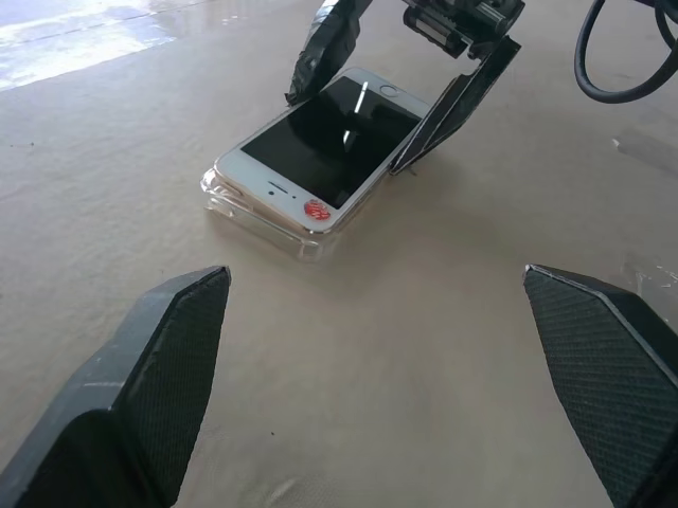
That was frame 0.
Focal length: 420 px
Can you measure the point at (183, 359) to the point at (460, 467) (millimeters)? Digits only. 89
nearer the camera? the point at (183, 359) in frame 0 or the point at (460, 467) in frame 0 point at (183, 359) in frame 0
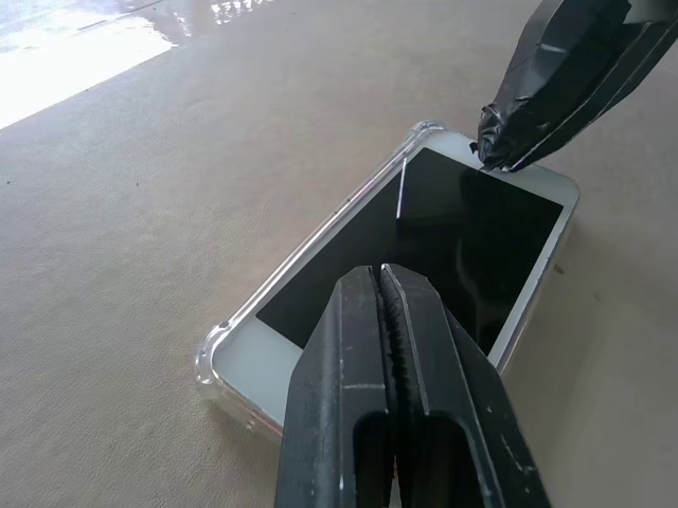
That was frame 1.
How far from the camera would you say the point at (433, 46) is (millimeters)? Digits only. 202
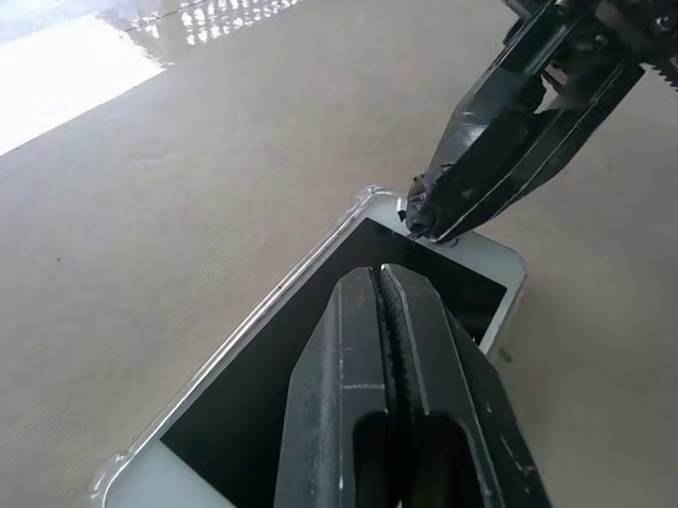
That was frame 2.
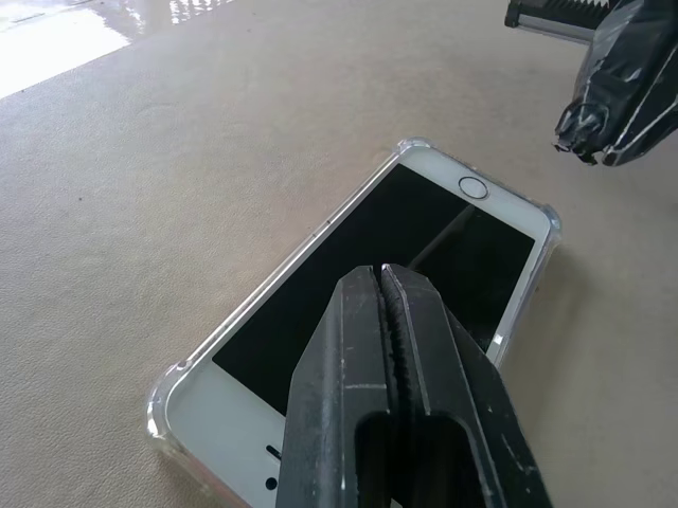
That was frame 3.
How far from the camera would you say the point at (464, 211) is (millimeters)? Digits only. 143
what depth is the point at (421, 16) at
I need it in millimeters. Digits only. 252
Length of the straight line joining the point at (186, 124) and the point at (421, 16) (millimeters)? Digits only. 170
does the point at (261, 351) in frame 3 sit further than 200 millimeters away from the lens No
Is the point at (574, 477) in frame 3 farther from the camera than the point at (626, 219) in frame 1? No
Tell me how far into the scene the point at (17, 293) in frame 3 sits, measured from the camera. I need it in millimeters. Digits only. 112
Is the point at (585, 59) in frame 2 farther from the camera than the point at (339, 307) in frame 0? No
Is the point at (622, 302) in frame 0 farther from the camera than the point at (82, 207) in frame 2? No
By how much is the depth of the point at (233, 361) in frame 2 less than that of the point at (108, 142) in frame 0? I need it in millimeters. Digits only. 74
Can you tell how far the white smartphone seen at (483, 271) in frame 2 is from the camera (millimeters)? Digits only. 134
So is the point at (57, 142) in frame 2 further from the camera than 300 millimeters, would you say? No
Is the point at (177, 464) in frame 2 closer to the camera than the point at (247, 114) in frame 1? Yes
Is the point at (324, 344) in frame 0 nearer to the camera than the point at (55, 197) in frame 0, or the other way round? point at (324, 344) in frame 0
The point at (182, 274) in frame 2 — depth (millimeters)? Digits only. 144
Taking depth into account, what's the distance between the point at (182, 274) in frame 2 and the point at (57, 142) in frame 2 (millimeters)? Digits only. 83
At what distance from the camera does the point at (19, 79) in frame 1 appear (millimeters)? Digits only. 152
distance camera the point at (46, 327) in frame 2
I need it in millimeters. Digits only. 130
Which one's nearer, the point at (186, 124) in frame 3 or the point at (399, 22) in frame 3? point at (186, 124) in frame 3
